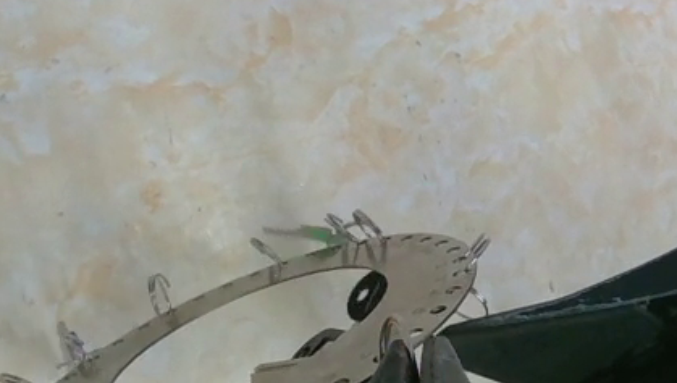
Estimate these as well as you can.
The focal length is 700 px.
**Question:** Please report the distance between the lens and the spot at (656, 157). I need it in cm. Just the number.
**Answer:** 51.8

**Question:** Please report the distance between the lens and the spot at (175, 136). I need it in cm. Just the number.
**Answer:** 35.8

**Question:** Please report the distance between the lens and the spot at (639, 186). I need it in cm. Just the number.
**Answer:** 50.6

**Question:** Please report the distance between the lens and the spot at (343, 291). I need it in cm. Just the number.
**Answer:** 38.7

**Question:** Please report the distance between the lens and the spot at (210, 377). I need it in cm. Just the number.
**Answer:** 35.1

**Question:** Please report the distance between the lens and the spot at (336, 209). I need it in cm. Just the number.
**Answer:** 39.2

